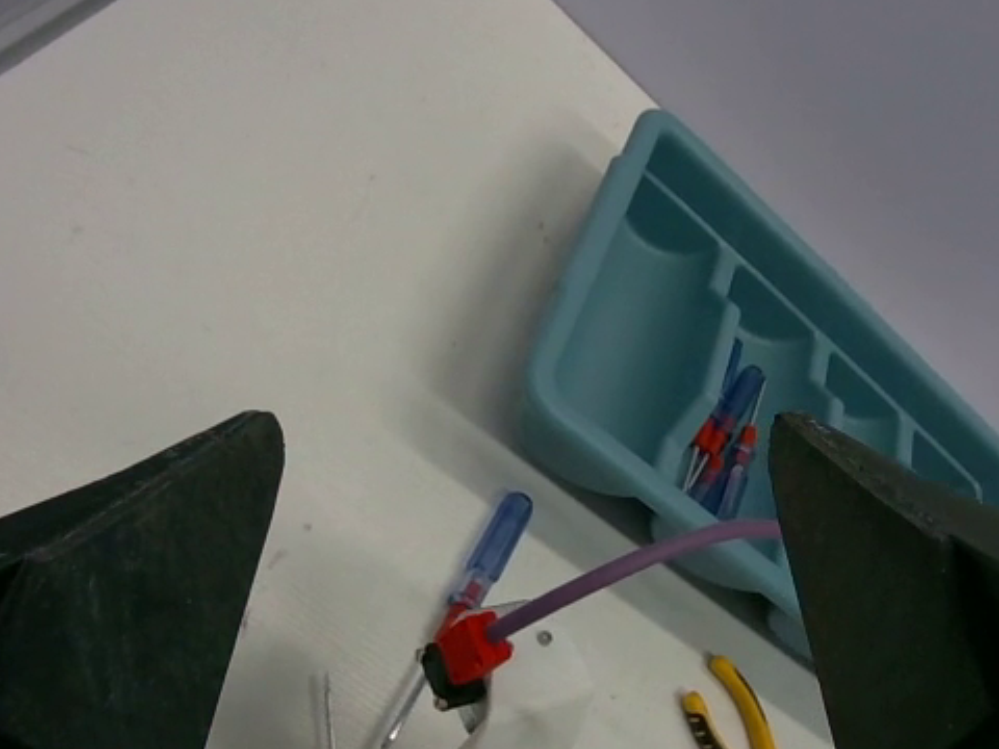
[request] How far forward, along the gripper's axis, is the long screwdriver near 510,519 from the tips of the jaws?
[reply] approximately 5.6 inches
[request] Gripper needs to go left or right to reach the long screwdriver near 510,519?
[reply] left
